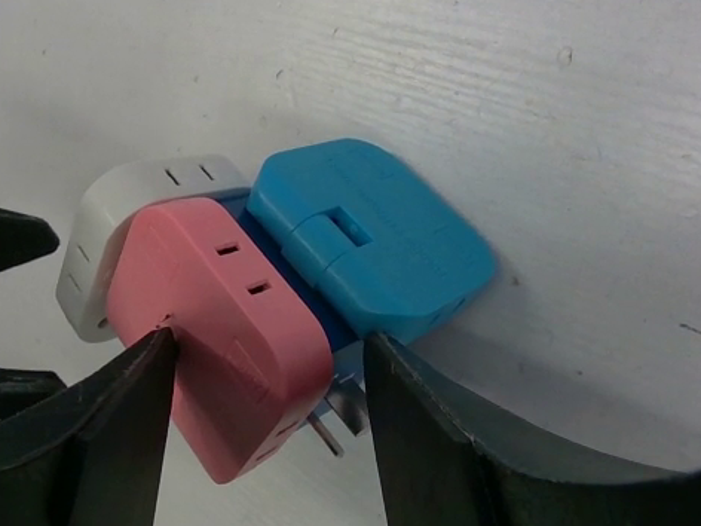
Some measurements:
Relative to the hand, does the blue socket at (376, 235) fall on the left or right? Right for the blue socket at (376, 235).
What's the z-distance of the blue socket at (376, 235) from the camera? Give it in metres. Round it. Its depth is about 0.16m.
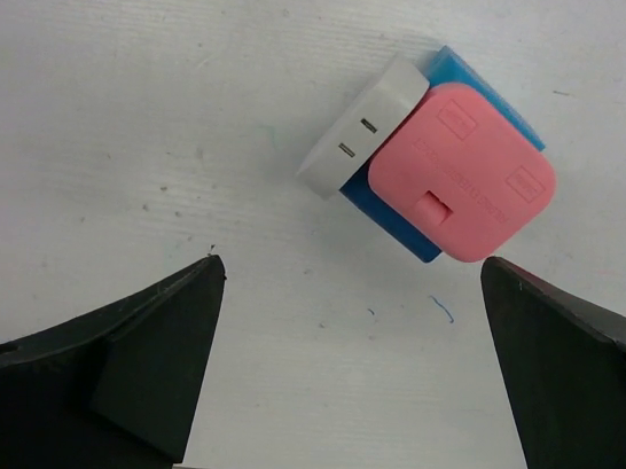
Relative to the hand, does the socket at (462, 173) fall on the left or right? Right for the socket at (462, 173).
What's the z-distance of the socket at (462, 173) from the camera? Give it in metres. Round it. Its depth is about 0.18m.
